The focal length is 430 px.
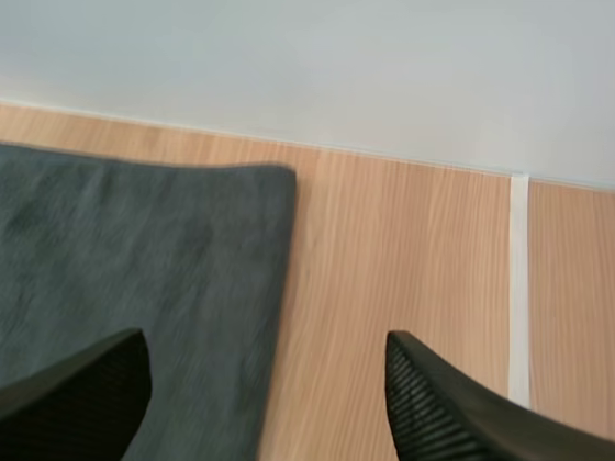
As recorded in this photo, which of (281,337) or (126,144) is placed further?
(126,144)

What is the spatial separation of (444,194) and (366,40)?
122 millimetres

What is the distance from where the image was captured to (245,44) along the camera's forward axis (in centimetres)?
26.5

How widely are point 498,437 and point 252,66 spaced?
27.1cm

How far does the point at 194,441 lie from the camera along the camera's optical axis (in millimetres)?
247

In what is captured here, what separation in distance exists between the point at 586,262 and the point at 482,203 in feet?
0.260

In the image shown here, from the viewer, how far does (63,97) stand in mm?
345

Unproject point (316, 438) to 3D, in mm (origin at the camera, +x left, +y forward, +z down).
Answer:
(-5, 247, 122)

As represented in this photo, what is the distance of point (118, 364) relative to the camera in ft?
0.322

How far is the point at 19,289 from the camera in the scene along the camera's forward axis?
28.4 cm

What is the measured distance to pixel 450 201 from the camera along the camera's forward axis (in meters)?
0.304

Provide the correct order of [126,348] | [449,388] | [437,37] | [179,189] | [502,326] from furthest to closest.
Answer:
1. [179,189]
2. [502,326]
3. [437,37]
4. [126,348]
5. [449,388]

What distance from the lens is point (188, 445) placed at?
0.247 m

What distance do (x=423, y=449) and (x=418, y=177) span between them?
9.85 inches

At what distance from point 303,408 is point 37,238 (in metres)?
0.217

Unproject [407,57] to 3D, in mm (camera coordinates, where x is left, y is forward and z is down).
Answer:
(-60, 254, -104)

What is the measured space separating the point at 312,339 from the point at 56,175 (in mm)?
226

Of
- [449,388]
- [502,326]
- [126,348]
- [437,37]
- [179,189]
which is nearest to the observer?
[449,388]

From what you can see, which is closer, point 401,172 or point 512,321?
point 512,321

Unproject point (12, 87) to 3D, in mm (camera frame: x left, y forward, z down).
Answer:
(241, 349, -117)

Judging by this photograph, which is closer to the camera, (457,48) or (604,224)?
(457,48)

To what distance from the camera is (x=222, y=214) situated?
0.996ft

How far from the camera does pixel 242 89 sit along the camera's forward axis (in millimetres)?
309
